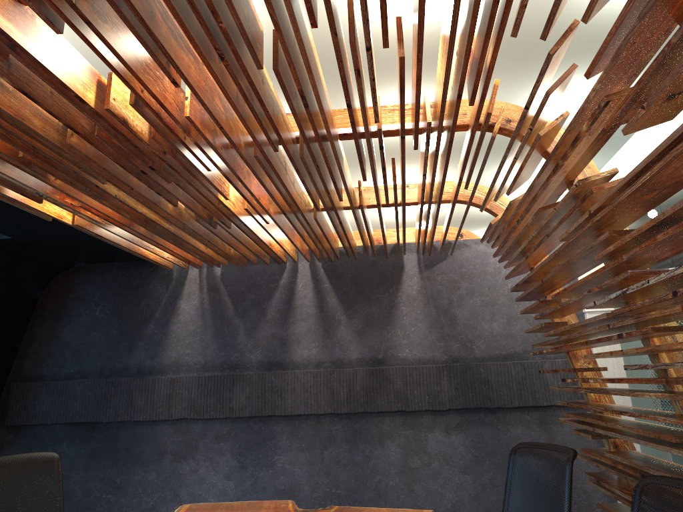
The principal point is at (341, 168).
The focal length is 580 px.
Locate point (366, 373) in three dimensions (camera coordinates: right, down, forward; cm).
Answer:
(27, 222, 632)

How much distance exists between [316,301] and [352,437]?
1465mm

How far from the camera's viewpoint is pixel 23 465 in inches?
158

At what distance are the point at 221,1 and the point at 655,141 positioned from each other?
3.95m

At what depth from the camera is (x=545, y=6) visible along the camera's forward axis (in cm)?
331

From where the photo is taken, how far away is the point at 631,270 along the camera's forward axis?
2.65m

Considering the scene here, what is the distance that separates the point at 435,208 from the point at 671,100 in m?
2.98

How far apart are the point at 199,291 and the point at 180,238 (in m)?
1.61

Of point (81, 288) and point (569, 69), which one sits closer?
point (569, 69)

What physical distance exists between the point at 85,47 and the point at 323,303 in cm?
408

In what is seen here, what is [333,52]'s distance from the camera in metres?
3.68

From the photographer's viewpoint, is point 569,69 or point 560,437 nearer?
point 569,69

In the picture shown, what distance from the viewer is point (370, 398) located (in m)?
6.23

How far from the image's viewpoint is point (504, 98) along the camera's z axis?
439cm

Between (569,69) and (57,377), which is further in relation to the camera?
(57,377)

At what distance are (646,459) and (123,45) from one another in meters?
3.71

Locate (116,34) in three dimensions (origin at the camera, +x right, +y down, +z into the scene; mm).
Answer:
(-923, -550, 2399)

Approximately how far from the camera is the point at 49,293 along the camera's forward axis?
23.0ft

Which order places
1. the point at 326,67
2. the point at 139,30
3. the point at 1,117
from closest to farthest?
the point at 139,30 < the point at 1,117 < the point at 326,67

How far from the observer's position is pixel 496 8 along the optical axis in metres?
2.21

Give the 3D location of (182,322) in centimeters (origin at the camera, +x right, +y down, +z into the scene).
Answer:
(-183, 177, 674)

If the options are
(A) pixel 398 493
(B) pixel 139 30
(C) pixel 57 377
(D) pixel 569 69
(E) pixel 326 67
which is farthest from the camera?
(C) pixel 57 377

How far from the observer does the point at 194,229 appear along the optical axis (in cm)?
516
